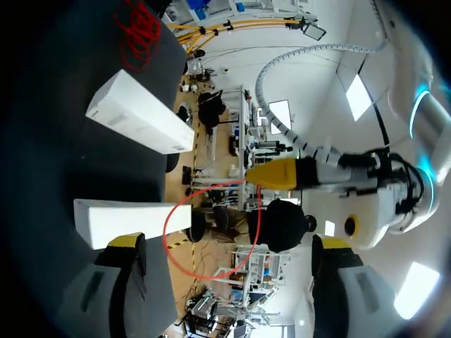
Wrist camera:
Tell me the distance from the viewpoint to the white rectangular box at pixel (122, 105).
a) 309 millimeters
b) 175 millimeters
b) 175 millimeters
